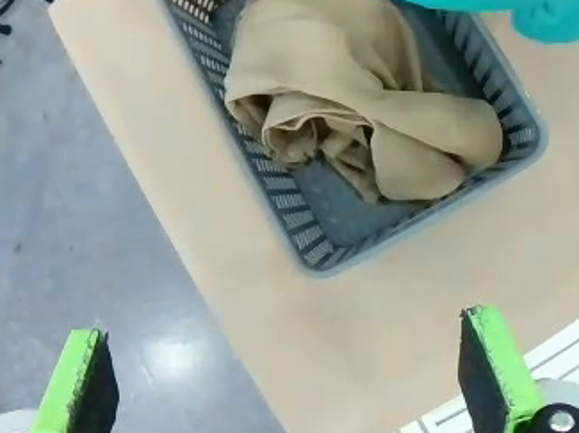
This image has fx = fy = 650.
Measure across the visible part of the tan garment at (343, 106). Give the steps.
Real span ≈ 16.1 cm
Edge pixels: (285, 165), (412, 38)
Span in pixels = √((412 - 285)² + (165 - 38)²) = 180 px
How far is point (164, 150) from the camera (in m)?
0.67
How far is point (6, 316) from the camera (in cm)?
168.4
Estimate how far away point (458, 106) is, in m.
0.50
